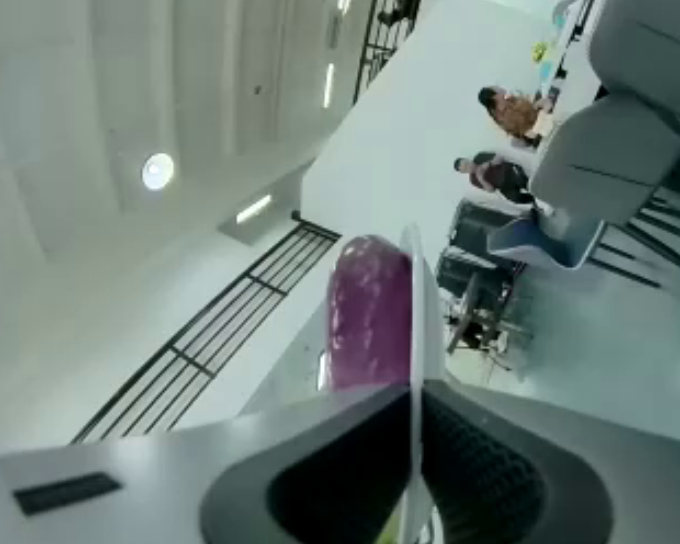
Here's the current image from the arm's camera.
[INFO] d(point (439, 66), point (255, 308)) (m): 4.132
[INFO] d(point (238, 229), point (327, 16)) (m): 5.952
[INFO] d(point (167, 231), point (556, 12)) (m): 6.596
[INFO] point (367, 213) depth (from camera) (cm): 539.4
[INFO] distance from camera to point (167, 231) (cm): 585.8
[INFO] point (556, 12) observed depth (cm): 220.9
